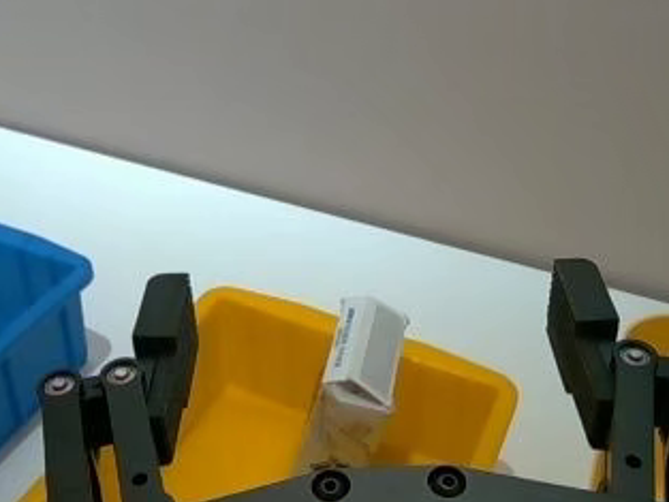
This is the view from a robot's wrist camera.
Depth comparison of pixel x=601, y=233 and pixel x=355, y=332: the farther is pixel x=601, y=233.
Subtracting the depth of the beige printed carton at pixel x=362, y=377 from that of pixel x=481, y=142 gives two hundred seven millimetres.
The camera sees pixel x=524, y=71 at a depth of five hundred forty-two millimetres.
